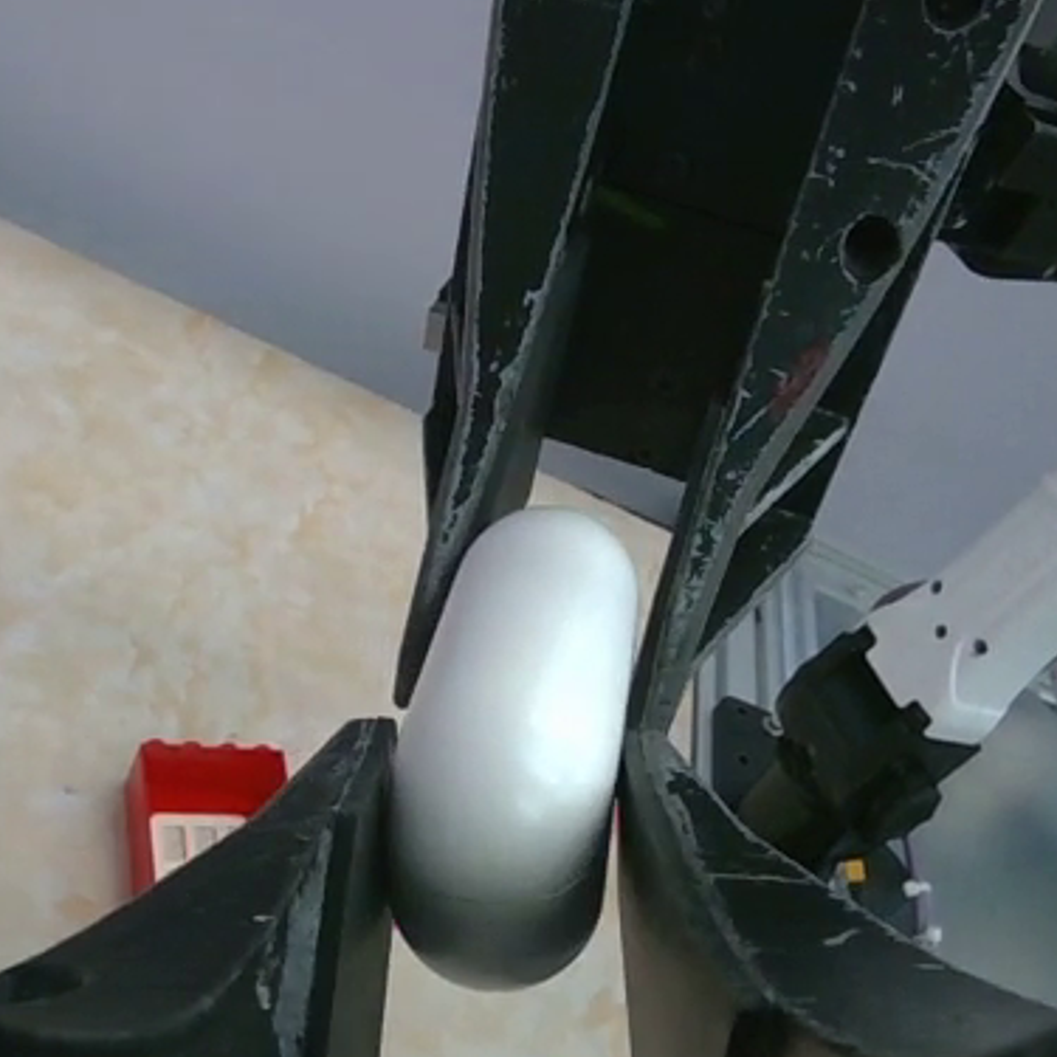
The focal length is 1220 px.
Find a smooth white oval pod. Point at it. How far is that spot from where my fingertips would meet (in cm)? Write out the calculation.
Where the fingertips would meet: pixel (499, 761), depth ≈ 14.9 cm
Smooth white oval pod: pixel (517, 717), depth ≈ 12.2 cm
Ahead = object depth - fingertip depth = 12.2 - 14.9 = -2.7 cm
Right of the fingertips ≈ 0.2 cm
Down from the fingertips ≈ -0.8 cm
Distance = sqrt(ahead^2 + right^2 + down^2) = sqrt((-2.7)^2 + 0.2^2 + (-0.8)^2) = 2.8 cm
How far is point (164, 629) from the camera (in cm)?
60.7
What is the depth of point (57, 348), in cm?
71.5
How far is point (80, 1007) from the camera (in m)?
0.069
